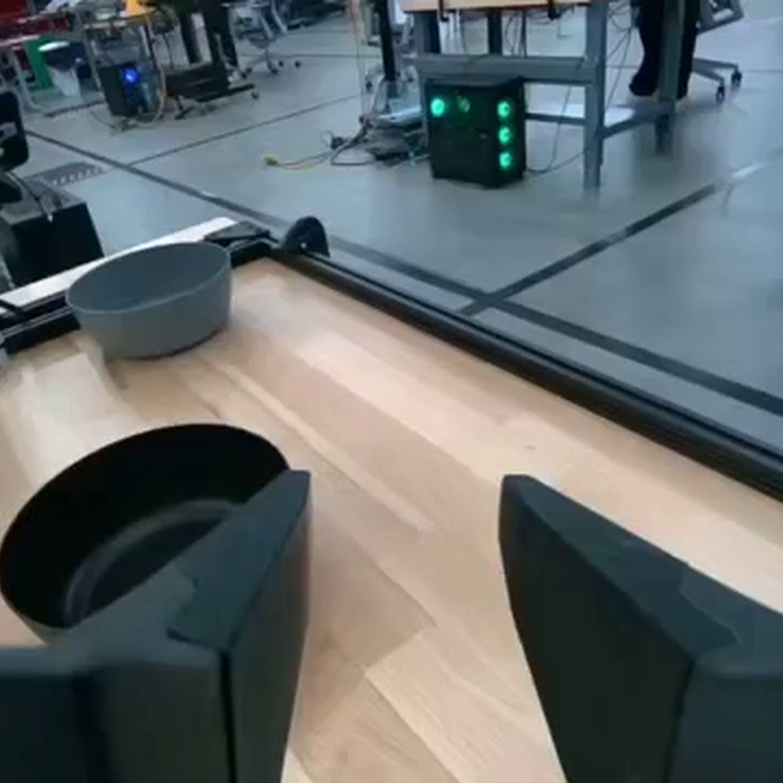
How far must I push the gripper forward so the fingertips line up with the black bowl at x=146, y=492?
=> 0.298 meters
How far laterally do the gripper fingers have to travel to be aligned with the black bowl at x=146, y=492?
=> left 0.141 meters
